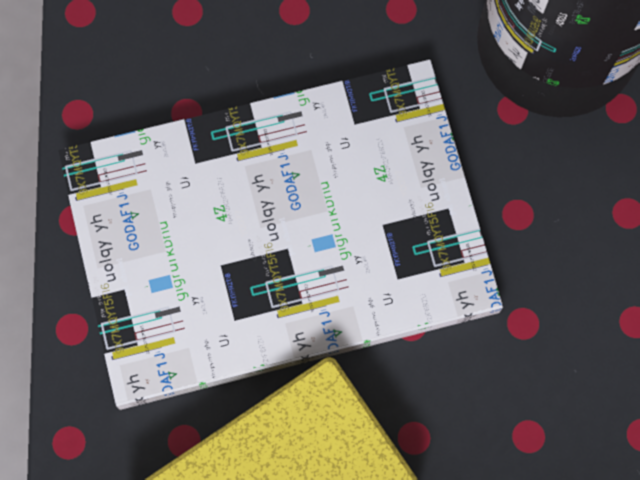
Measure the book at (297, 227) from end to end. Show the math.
Real size ≈ 17.3 cm
Endpoints: (88, 280), (466, 185)
Size in the image = sqrt((466 - 88)^2 + (280 - 185)^2) = 390 px
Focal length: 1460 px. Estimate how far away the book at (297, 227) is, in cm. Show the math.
Depth = focal length * real size / size in the image = 1460 * 17.3 / 390 = 64.8 cm
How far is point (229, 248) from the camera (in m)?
0.647
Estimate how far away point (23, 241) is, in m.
1.456
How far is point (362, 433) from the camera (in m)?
0.607
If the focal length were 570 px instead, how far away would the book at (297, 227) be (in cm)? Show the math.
Depth = focal length * real size / size in the image = 570 * 17.3 / 390 = 25.3 cm
